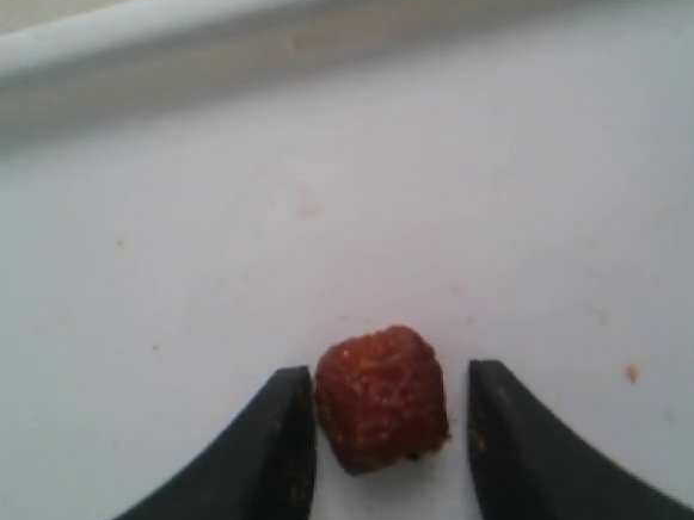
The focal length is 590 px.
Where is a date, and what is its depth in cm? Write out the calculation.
Location: (382, 401)
Edge pixels: (362, 335), (399, 460)
Size in pixels = √((399 - 362)² + (460 - 335)²) = 130 px
Real size ≈ 2.2 cm
Depth = focal length × real size / size in pixels = 590 × 2.2 / 130 = 10.0 cm
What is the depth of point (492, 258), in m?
0.116
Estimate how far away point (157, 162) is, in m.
0.113
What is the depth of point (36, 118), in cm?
11.1
